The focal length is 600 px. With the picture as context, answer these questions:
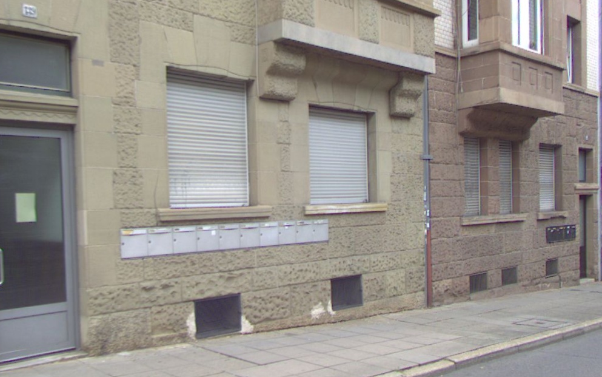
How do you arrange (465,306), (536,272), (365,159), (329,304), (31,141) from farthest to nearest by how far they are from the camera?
(536,272)
(465,306)
(365,159)
(329,304)
(31,141)

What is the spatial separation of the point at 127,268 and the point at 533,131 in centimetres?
1116

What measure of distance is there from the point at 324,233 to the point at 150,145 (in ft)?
10.8

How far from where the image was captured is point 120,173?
680 cm

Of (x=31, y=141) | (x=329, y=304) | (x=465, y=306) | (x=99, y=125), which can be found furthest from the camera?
(x=465, y=306)

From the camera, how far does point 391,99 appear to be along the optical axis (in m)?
10.7

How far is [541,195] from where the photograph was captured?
1515 cm

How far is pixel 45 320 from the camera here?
619 cm

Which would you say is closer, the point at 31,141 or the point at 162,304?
the point at 31,141

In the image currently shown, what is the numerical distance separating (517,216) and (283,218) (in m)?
7.41

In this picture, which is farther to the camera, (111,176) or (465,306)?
(465,306)

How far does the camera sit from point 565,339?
9.10 metres

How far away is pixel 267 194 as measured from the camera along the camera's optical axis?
850 centimetres

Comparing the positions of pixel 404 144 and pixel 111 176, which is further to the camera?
pixel 404 144

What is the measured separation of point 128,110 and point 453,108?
7.33 meters

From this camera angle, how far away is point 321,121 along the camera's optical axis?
9.69 metres

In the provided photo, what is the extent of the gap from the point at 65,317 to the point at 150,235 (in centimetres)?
134

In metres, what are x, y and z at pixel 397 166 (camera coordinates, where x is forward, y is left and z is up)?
(10.86, -1.65, 0.36)

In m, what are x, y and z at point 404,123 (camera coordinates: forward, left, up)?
(11.06, -1.80, 1.09)

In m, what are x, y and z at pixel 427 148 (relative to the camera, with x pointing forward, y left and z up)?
(11.63, -2.31, 0.70)

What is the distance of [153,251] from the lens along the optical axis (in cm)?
706

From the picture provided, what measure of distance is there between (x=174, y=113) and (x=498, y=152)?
8311 mm

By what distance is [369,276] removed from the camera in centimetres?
1014
